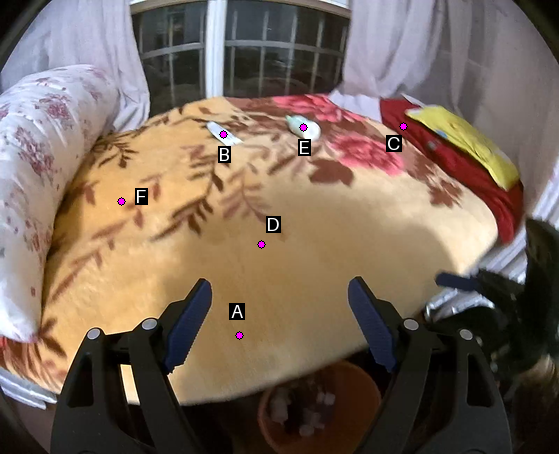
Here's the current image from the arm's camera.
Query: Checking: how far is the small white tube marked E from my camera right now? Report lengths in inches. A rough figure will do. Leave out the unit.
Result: 18
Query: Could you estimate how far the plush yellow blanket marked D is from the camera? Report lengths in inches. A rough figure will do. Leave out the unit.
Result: 9
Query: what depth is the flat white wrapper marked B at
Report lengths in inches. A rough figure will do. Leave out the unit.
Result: 17
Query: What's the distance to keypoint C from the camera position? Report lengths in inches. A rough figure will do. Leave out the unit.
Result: 23
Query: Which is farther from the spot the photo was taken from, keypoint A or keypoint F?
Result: keypoint F
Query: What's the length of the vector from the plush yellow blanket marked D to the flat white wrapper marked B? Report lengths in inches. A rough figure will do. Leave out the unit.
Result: 12
